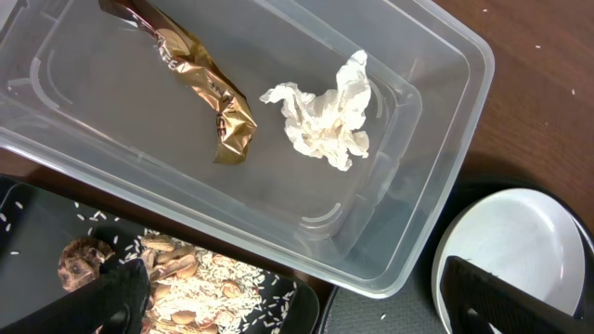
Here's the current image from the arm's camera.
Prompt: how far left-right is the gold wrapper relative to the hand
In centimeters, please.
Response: Left by 8.5 centimeters

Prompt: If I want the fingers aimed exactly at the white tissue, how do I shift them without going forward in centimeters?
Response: Right by 2.4 centimeters; up by 0.3 centimeters

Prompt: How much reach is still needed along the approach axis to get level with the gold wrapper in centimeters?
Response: Approximately 17.1 centimeters

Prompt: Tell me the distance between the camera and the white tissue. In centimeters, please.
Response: Approximately 24.0 centimeters

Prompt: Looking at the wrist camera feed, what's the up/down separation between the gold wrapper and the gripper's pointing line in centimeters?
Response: Up by 5.0 centimeters

